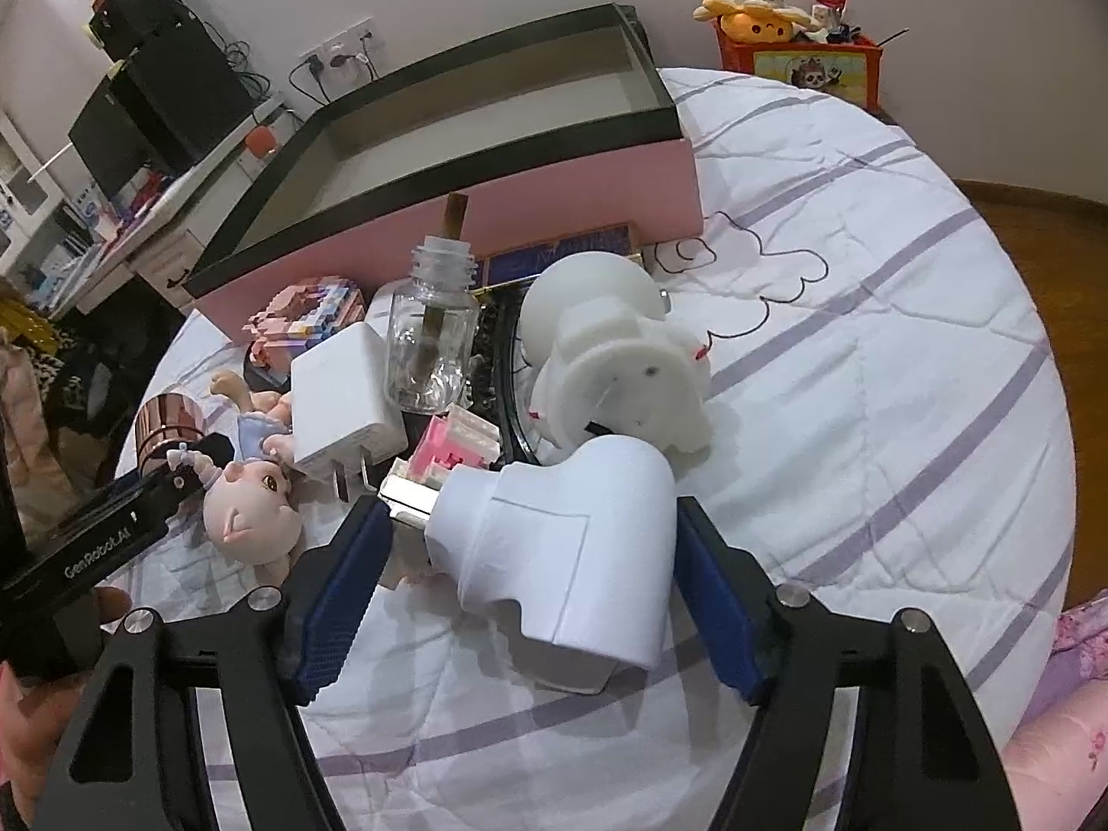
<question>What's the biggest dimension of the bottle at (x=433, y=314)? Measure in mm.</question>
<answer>60</answer>
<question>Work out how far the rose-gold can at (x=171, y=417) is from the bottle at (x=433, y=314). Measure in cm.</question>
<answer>14.0</answer>
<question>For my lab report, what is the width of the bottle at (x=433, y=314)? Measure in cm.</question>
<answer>3.0</answer>
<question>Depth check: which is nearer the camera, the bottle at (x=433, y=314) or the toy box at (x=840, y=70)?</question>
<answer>bottle</answer>
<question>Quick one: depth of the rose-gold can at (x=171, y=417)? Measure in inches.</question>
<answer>6.8</answer>
